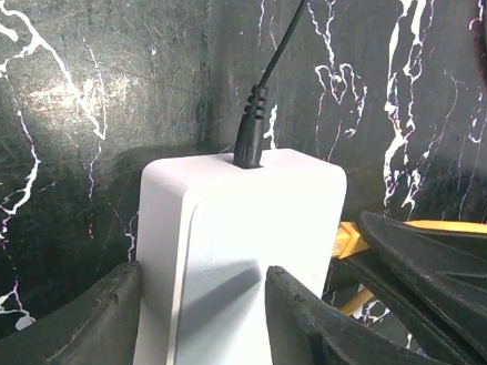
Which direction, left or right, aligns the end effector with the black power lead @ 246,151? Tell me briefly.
For the black power lead @ 246,151, it's right.

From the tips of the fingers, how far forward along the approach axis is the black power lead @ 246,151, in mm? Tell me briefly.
Roughly 23 millimetres ahead of the tips.

